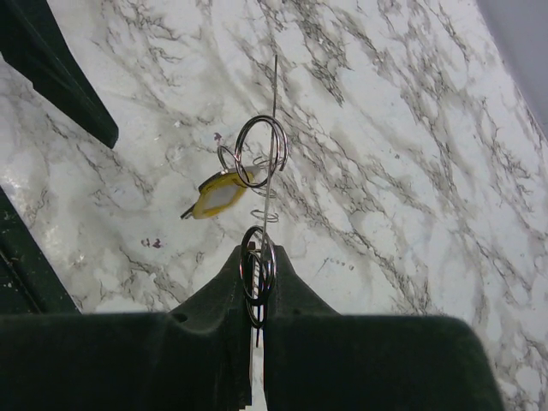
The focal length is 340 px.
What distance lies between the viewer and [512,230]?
0.511m

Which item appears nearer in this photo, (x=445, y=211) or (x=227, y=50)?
(x=227, y=50)

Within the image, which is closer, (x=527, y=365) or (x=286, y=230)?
(x=286, y=230)

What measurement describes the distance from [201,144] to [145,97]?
77 mm

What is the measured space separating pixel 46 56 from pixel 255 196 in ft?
0.884

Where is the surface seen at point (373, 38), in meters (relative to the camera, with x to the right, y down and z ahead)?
(0.137, -0.239, 0.469)

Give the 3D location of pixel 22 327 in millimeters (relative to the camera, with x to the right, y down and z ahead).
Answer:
(-25, 12, 32)

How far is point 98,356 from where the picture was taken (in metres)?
0.030

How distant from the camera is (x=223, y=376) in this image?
67 mm

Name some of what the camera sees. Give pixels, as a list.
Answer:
- keyring (273, 155)

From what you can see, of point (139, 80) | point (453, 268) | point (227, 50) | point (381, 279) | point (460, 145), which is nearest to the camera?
point (139, 80)

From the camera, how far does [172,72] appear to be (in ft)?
1.229

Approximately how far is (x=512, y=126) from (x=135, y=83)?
22.20 inches

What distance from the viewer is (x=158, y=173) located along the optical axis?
1.175 feet

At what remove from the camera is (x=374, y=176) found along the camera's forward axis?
1.452ft

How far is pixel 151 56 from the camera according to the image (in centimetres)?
37.0

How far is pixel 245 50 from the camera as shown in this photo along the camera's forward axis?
40.5 centimetres

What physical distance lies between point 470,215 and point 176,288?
0.419m
